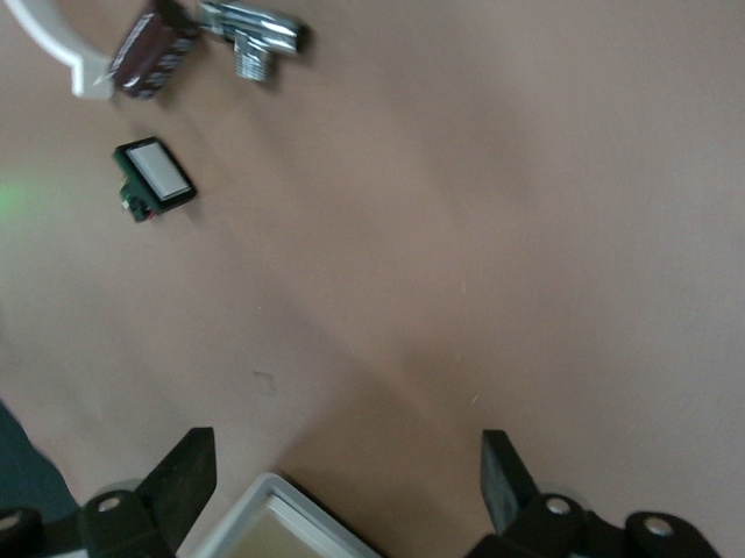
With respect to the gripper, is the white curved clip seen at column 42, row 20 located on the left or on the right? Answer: I'd say left.
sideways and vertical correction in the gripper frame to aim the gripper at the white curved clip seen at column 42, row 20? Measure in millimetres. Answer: Go 214 millimetres to the left and 227 millimetres up.
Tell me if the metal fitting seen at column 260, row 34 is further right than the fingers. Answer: No
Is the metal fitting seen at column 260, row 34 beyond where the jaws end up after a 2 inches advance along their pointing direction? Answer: Yes
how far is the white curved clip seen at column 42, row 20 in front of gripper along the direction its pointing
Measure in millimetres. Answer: I'd say 158 millimetres.
